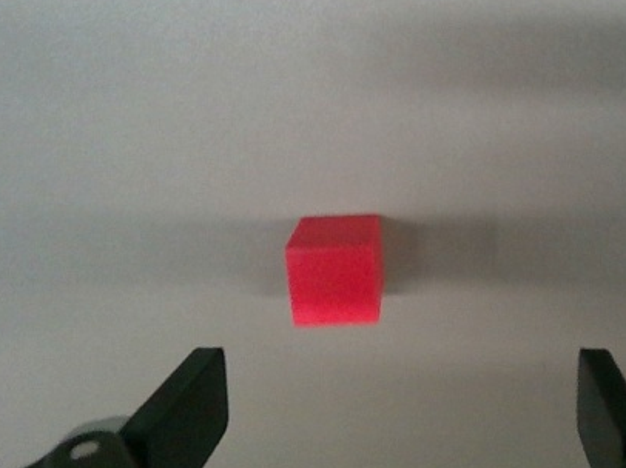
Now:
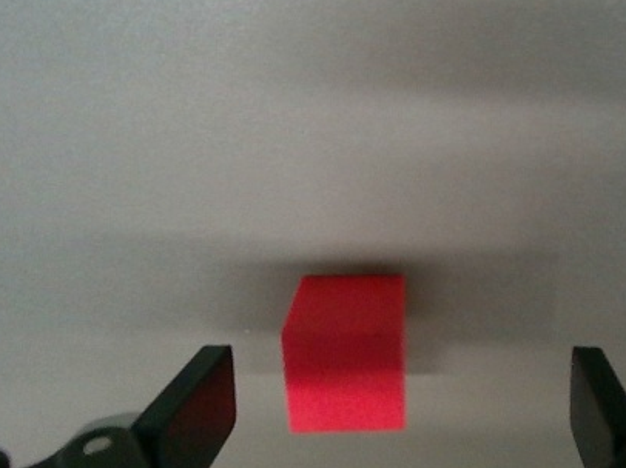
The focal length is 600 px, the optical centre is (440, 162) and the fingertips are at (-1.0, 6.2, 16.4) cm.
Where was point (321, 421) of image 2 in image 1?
[319, 316]
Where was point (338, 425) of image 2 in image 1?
[333, 320]
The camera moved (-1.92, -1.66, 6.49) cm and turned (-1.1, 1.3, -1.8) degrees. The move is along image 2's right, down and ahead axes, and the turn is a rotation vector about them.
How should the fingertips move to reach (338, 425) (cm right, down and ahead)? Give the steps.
Match in image 1: (333, 320)
Lens distortion: small
Without the rotation = (333, 320) rotated by (1.1, -1.3, 1.8) degrees = (315, 305)
Disparity in y = 305 - 425 = -120 px
Pixels from centre = 305 - 162 = 143 px
Depth = (focal length * move down - pixels from centre * move ahead) / disparity = (600 * (-1.66) - 143 * 6.49) / (-120) = (-996 - 928.07) / (-120) = -1924.07 / (-120) = 16.0 cm
Right of the camera = (x - centre x) * depth / focal length = (338 - 440) * 16.0 / 600 = -2.7 cm
Down from the camera = (y - centre y) * depth / focal length = (425 - 162) * 16.0 / 600 = 7.0 cm
Offset = (right, down, depth) - fingertips = (-2.7, 7.0, 16.0) - (-1.0, 6.2, 16.4) = (-1.7, 0.8, -0.4) cm
Would the fingertips close on that exact spot? yes
